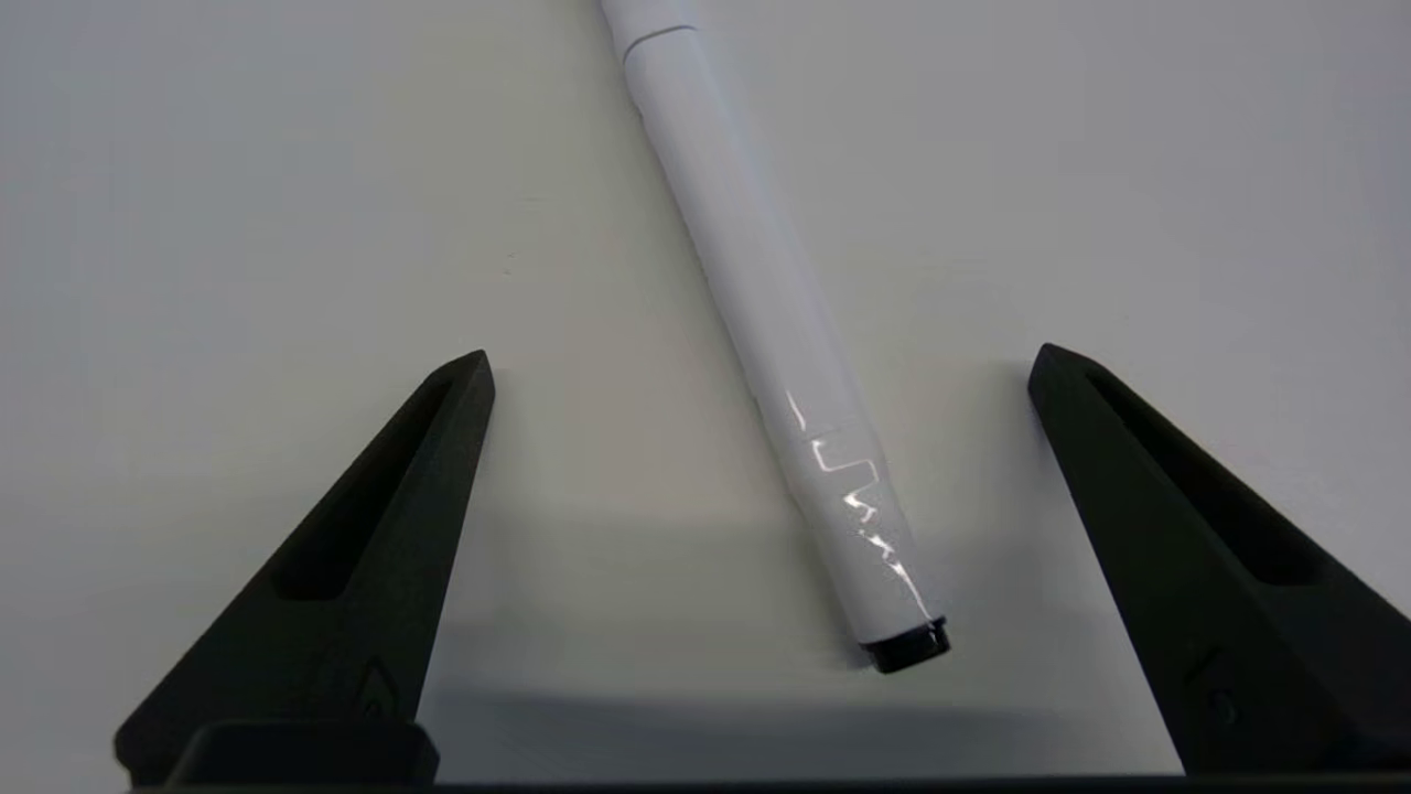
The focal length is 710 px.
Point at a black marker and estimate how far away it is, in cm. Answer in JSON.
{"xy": [772, 320], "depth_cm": 13.0}
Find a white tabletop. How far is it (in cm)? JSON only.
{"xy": [221, 221], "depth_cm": 14.5}
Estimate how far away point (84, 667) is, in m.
0.12
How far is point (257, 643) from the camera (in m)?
0.07
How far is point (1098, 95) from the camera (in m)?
0.16
